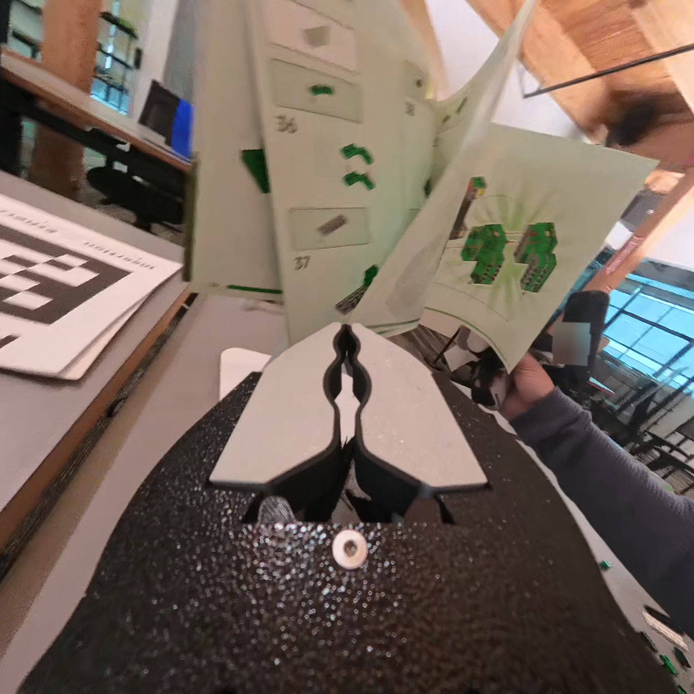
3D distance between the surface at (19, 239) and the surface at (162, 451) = 10.7 in
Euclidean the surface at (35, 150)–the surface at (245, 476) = 112.2 in
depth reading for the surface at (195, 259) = 5.8 in
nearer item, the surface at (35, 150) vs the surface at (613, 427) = the surface at (35, 150)
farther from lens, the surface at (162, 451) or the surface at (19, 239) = the surface at (19, 239)
